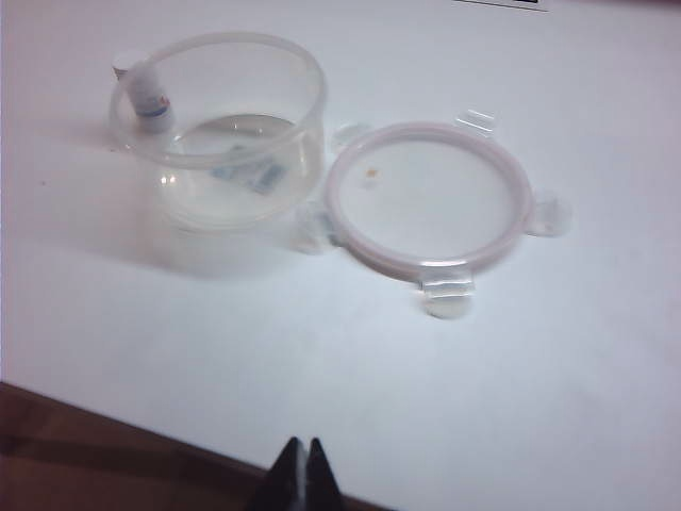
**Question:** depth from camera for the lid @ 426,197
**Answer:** approximately 378mm

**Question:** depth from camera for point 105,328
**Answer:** approximately 319mm

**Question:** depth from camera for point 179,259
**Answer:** approximately 353mm

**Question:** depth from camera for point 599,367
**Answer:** approximately 292mm

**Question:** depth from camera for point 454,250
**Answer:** approximately 345mm

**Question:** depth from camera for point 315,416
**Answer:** approximately 279mm

